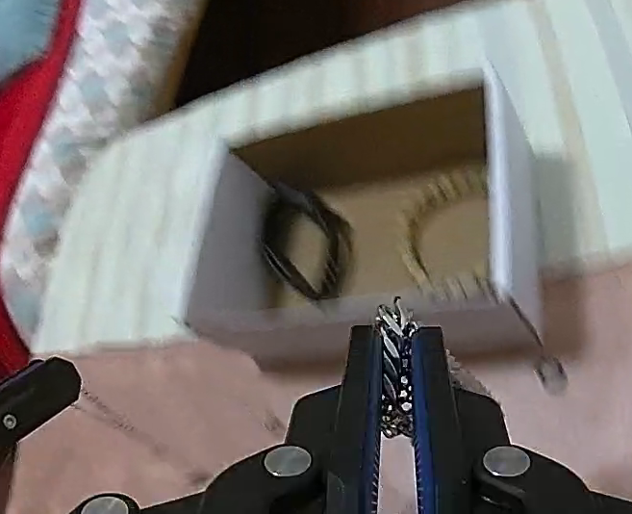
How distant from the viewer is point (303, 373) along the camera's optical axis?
1.138 feet

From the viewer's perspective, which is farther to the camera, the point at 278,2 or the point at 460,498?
the point at 278,2

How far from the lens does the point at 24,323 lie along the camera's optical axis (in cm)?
55.1

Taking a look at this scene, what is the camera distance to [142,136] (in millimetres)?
557

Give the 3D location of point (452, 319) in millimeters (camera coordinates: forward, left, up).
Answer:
(254, -59, -28)

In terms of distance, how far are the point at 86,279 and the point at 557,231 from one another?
0.397m

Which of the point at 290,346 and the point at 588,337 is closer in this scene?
the point at 588,337

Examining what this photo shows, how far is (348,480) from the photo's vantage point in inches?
3.05

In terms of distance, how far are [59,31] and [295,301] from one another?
595 millimetres

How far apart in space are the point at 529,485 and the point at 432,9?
1.164 meters

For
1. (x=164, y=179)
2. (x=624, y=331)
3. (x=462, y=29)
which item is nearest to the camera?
(x=624, y=331)

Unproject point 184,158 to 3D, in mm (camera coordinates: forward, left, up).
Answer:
(503, 116, 83)

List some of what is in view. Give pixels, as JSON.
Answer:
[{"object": "silver chain", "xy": [396, 367]}]

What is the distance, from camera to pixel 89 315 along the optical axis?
482mm

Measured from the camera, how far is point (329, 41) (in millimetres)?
1206

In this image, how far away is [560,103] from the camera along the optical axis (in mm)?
325

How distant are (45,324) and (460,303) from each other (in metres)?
0.420

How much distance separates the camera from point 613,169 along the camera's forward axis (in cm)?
29.0
